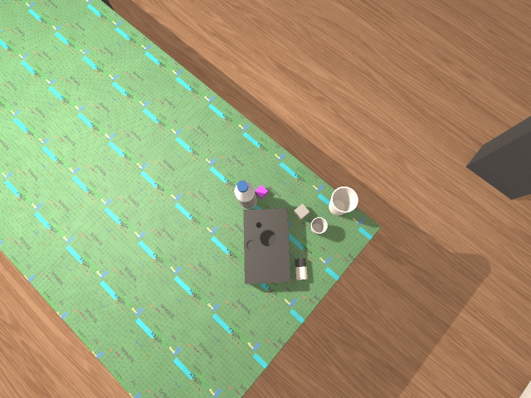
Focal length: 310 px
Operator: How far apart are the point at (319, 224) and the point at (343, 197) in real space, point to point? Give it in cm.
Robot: 11.0 cm
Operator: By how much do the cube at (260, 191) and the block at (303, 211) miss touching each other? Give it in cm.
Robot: 10.3 cm
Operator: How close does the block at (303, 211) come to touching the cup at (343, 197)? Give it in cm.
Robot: 6.4 cm
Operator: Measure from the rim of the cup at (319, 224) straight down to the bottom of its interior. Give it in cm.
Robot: 6.2 cm
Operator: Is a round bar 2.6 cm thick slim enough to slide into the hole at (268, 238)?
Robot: yes
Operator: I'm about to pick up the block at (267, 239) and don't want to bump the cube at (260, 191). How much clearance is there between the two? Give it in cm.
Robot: 4.5 cm
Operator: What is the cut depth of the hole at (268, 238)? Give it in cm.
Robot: 3.2 cm
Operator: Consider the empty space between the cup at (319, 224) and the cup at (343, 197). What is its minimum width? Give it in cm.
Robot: 3.9 cm
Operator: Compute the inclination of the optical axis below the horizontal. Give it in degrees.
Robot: 77°
